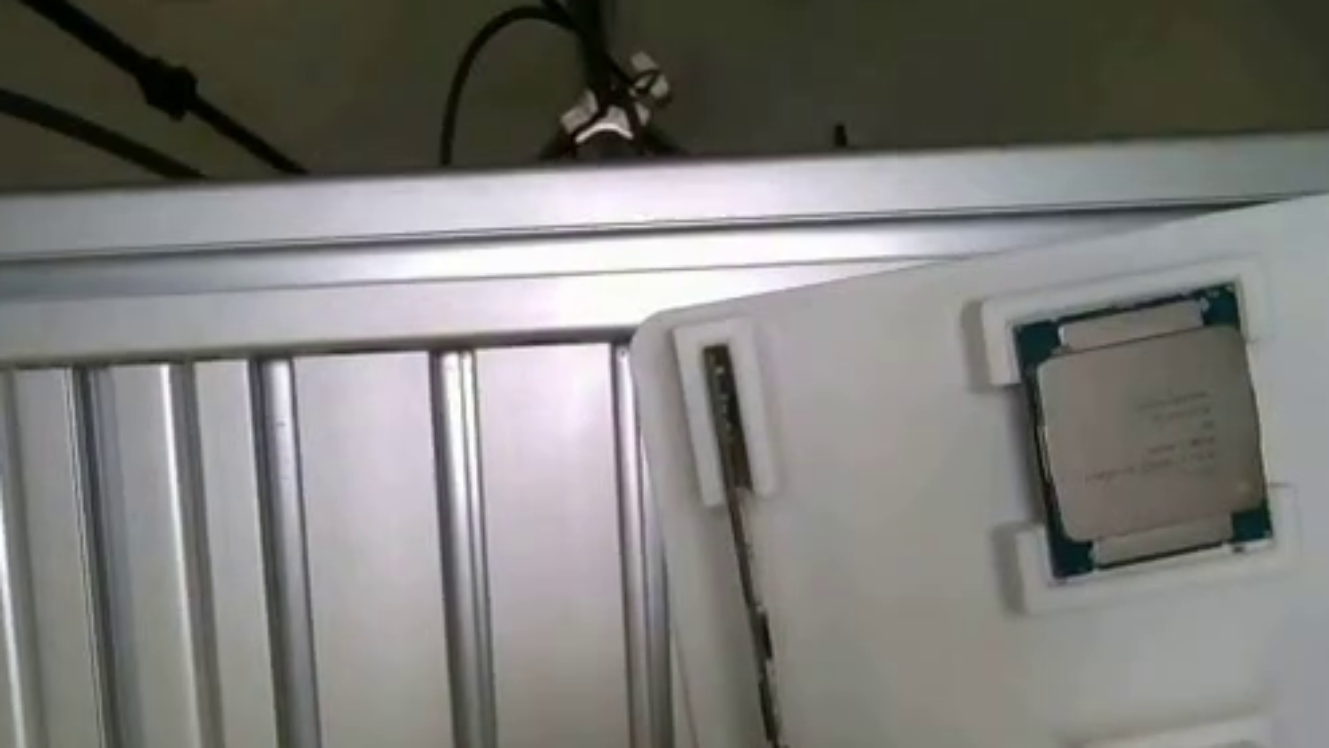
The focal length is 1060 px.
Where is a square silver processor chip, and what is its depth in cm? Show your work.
Position in the image: (1150, 422)
Opposite edges: (1041, 449), (1258, 418)
Size in the image = sqrt((1258 - 1041)**2 + (449 - 418)**2) = 219 px
Actual size ~ 4.3 cm
Depth = focal length * actual size / size in the image = 1060 * 4.3 / 219 = 20.8 cm
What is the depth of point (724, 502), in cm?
20.1
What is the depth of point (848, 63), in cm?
103.5
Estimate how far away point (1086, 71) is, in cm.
103.9
